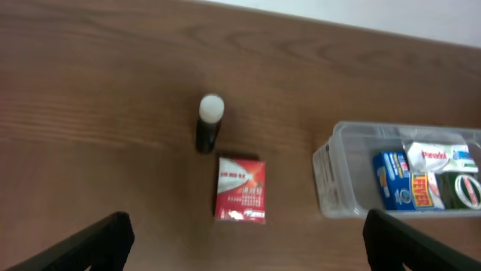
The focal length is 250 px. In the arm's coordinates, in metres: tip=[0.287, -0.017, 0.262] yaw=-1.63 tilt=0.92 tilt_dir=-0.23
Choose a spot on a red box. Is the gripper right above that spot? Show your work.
Red box: at (241, 183)
Spot straight below the gripper: (197, 243)
Error right in the picture ≈ 0.052 m
Error up in the picture ≈ 0.079 m
Picture right, in the arm's axes = (cos(yaw), sin(yaw)) = (cos(-1.63), sin(-1.63)) = (-0.059, -0.998)
Picture up, in the arm's axes = (-sin(yaw), cos(yaw)) = (0.998, -0.059)
Move = error right · picture right + error up · picture up = 0.052 · (-0.059, -0.998) + 0.079 · (0.998, -0.059) = (0.076, -0.057) m
Goal = tip + move = (0.287, -0.017) + (0.076, -0.057) = (0.363, -0.074) m
Distance to move = √(0.076² + (-0.057)²) = 0.095 m
Lined up (within 0.02 m)? 0.095 ≥ 0.02, so no
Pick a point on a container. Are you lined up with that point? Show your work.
Container: at (346, 184)
Spot straight below the gripper: (197, 243)
Error right in the picture ≈ 0.175 m
Error up in the picture ≈ 0.069 m
Picture right, in the arm's axes = (cos(yaw), sin(yaw)) = (cos(-1.63), sin(-1.63)) = (-0.059, -0.998)
Picture up, in the arm's axes = (-sin(yaw), cos(yaw)) = (0.998, -0.059)
Move = error right · picture right + error up · picture up = 0.175 · (-0.059, -0.998) + 0.069 · (0.998, -0.059) = (0.059, -0.179) m
Goal = tip + move = (0.287, -0.017) + (0.059, -0.179) = (0.346, -0.196) m
Distance to move = √(0.059² + (-0.179)²) = 0.188 m
Lined up (within 0.02 m)? 0.188 ≥ 0.02, so no
